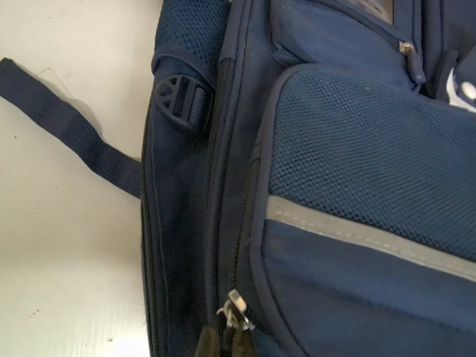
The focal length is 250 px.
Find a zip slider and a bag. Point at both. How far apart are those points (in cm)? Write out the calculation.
Zip slider: pixel (408, 49), depth: about 17.0 cm
Bag: pixel (360, 180), depth: about 10.8 cm
Offset in the image plane: about 10.7 cm
Depth offset = 17.0 - 10.8 = 6.2 cm
Straight-line distance = sqrt(offset in the image plane^2 + depth offset^2) = sqrt(10.7^2 + 6.2^2) = 12.4 cm
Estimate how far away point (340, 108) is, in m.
0.122
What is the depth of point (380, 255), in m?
0.097
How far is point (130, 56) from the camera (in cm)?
21.1
